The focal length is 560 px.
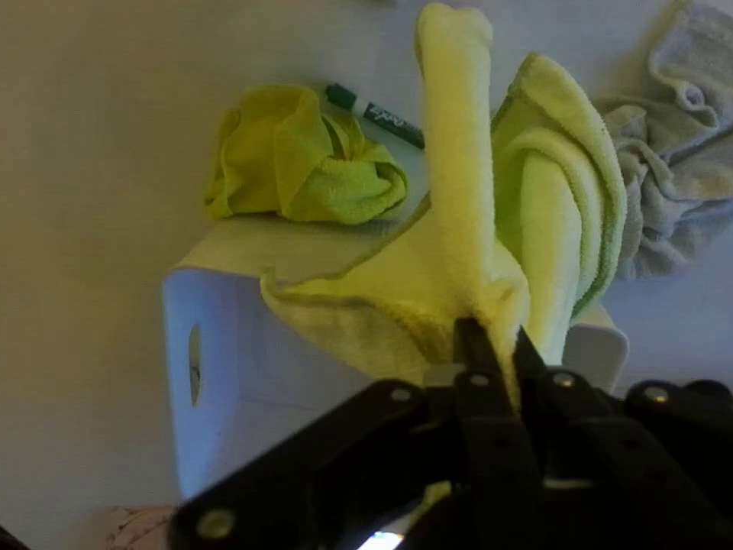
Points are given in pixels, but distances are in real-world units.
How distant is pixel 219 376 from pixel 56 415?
12.44 inches

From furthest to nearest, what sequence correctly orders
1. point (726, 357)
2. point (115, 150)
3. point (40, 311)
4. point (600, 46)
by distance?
1. point (40, 311)
2. point (726, 357)
3. point (115, 150)
4. point (600, 46)

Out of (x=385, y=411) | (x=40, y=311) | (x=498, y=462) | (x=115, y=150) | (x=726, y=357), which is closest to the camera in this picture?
(x=498, y=462)

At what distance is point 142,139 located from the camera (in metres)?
0.572

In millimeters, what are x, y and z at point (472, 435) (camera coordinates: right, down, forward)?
(19, 29, 99)

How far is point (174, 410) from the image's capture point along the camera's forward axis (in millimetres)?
528

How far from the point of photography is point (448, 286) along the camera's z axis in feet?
0.547

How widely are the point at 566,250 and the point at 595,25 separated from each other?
0.381m

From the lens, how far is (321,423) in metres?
0.110

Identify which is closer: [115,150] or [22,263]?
[115,150]

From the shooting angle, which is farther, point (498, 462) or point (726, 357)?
point (726, 357)

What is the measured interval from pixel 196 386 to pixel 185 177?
0.215 meters

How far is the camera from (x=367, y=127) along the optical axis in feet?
1.764

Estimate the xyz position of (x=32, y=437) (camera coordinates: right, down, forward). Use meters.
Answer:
(-0.474, 0.231, 0.815)

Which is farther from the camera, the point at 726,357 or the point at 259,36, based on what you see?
the point at 726,357

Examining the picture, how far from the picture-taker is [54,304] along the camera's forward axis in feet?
2.264

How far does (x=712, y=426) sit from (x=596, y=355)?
0.402 metres

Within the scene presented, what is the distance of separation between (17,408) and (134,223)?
0.371 m

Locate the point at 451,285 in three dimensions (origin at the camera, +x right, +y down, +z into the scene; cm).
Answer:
(2.5, 0.3, 16.5)

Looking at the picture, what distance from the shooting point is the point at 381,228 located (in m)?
0.563

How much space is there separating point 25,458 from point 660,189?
0.906 meters

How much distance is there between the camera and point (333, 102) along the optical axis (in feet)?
1.733

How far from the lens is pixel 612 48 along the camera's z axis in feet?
1.576
